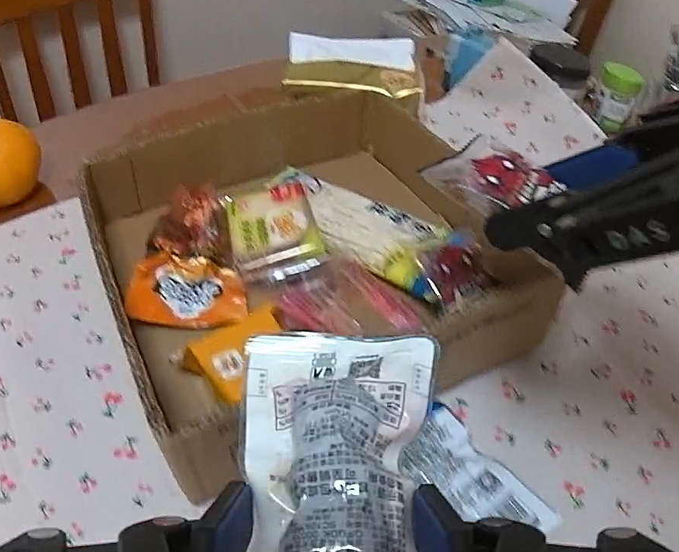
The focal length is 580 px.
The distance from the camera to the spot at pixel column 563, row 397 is 34.8 cm.
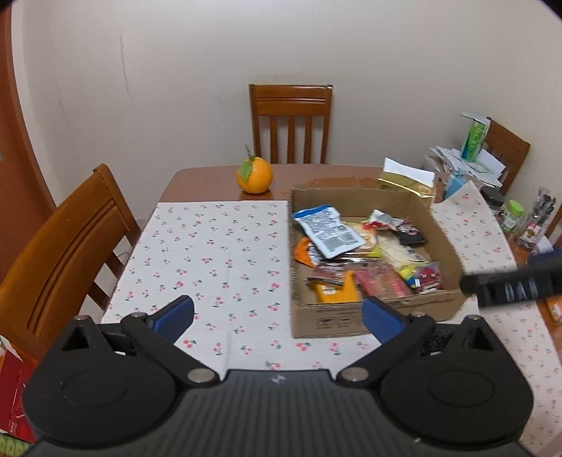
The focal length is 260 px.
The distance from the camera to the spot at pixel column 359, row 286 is 35.5 cm.
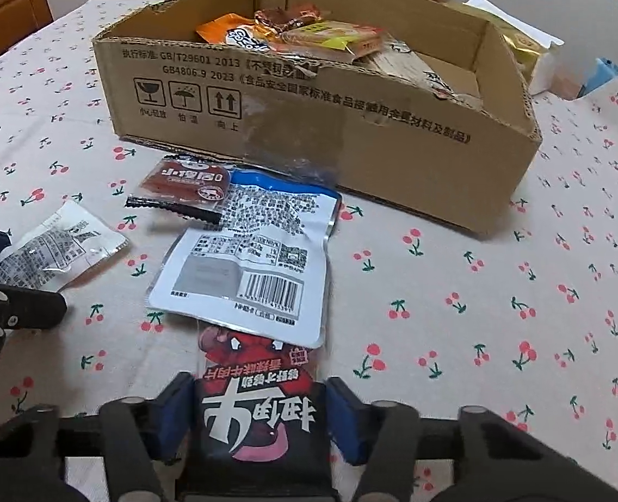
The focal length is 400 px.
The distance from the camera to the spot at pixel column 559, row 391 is 17.6 cm.
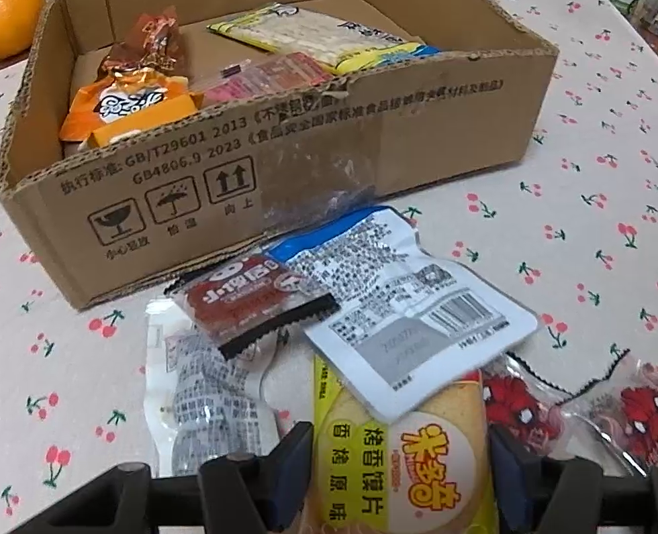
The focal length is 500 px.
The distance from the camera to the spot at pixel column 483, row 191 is 25.8 cm.
